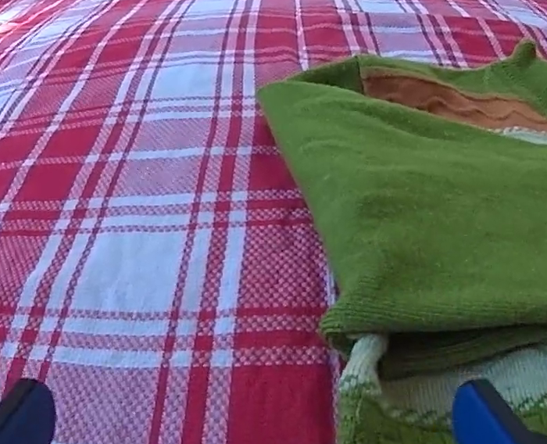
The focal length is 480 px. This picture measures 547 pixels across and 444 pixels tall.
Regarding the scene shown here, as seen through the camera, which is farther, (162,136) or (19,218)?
(162,136)

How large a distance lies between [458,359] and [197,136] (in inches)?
7.03

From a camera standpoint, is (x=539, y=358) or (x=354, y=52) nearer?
(x=539, y=358)

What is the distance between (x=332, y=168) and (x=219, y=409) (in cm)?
10.5

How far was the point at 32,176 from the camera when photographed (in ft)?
0.786

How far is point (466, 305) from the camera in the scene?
13.6cm

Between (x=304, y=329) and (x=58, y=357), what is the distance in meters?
0.088

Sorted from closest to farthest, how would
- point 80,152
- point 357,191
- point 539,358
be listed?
1. point 539,358
2. point 357,191
3. point 80,152

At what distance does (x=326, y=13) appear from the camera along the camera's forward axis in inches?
15.74

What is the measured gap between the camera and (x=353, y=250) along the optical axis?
158 millimetres

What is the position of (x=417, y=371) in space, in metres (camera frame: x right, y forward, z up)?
(0.045, 0.140, -0.046)

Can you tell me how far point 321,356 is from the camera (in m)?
0.154

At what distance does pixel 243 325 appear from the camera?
0.163 m

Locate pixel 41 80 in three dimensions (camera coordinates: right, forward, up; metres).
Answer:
(-0.182, 0.336, 0.114)

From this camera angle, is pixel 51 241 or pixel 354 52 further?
pixel 354 52

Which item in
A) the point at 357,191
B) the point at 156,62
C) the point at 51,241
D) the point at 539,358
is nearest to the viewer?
the point at 539,358

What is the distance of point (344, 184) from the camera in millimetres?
184

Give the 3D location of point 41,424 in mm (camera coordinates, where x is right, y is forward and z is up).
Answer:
(-52, 92, -46)

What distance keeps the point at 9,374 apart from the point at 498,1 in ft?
1.815

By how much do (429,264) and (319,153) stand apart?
7.5 centimetres

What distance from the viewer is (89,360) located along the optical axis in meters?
0.152

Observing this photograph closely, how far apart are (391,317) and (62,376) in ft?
0.363

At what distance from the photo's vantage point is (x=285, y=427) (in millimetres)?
133
